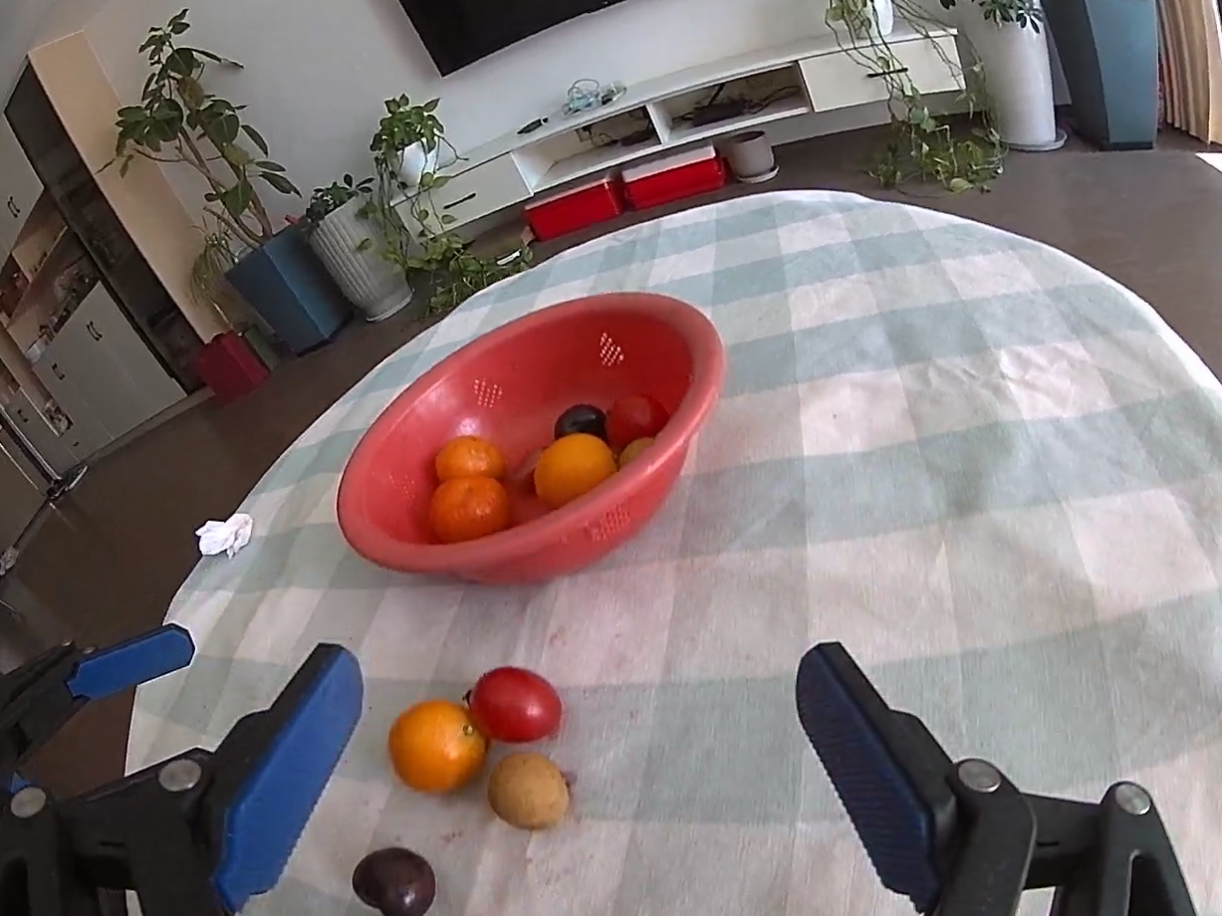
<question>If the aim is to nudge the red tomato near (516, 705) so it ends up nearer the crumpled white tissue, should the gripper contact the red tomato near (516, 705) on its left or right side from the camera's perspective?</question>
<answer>right</answer>
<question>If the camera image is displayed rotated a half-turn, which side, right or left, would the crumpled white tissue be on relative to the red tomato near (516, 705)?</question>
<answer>right</answer>
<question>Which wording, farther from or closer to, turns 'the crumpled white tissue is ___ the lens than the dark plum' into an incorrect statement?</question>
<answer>closer to</answer>
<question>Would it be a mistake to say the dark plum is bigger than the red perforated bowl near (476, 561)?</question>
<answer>yes</answer>
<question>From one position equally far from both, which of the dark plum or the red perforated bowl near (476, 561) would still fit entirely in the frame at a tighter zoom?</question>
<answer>the dark plum</answer>
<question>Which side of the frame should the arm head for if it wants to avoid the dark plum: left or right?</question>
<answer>right</answer>
